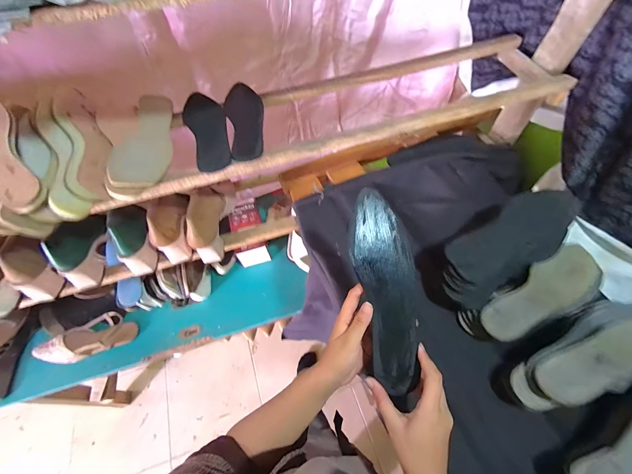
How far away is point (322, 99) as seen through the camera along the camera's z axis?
3.142 ft

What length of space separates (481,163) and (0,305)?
3.662 ft

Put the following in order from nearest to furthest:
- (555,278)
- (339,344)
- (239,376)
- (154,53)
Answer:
(339,344) < (555,278) < (154,53) < (239,376)

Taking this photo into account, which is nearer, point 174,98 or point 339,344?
point 339,344

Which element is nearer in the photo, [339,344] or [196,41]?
[339,344]

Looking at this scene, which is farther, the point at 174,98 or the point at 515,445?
the point at 174,98

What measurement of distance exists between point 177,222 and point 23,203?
0.764ft

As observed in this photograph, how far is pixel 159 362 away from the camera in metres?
1.31

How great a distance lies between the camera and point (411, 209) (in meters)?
0.62

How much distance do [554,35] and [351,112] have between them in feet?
1.94

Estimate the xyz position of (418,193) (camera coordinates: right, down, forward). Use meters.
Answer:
(0.244, -0.102, 0.636)

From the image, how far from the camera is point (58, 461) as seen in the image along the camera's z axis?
1190 mm

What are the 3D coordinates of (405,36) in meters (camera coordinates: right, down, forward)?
(0.296, -0.664, 0.889)

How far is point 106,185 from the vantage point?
402mm

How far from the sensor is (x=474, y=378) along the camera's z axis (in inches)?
17.66

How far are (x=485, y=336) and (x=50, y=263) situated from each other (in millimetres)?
822

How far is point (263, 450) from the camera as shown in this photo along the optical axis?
35.2 cm

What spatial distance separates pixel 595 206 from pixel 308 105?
846mm

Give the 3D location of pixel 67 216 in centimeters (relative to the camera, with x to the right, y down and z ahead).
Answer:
(-37.6, -3.1, 40.4)

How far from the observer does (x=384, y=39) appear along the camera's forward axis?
2.983ft

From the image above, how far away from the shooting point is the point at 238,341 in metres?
1.32

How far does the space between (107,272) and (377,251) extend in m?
0.62

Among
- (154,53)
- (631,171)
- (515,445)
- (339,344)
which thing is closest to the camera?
(339,344)
